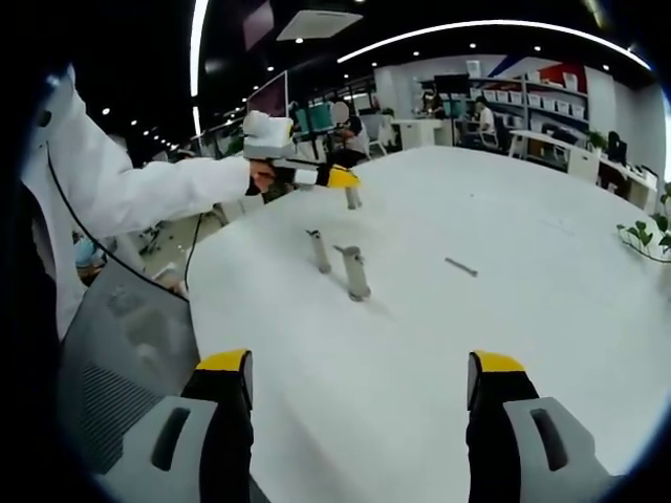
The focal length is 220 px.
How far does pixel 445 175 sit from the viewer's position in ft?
1.911

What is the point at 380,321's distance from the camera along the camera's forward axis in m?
0.231

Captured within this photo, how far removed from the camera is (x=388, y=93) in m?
4.528

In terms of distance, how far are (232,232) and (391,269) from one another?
43.2 cm

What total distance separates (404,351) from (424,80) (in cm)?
602.2

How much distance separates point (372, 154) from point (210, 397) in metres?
2.806

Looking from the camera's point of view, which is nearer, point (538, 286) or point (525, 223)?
point (538, 286)

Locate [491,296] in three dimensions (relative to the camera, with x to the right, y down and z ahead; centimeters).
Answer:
(16.7, 4.6, 22.2)

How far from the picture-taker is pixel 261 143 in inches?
10.39

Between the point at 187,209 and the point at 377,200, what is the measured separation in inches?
15.41

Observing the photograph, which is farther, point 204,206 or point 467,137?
point 467,137

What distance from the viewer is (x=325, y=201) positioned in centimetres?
54.5

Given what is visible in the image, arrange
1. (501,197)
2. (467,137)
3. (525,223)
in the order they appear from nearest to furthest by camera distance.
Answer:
(525,223) < (501,197) < (467,137)

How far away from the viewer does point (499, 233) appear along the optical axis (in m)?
0.315

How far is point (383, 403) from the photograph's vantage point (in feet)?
0.514

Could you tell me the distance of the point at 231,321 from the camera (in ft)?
0.867

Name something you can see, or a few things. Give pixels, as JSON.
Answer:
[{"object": "white sleeve", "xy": [136, 194]}]

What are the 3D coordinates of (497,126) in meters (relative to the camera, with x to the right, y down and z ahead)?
(2.812, -2.494, 2.984)
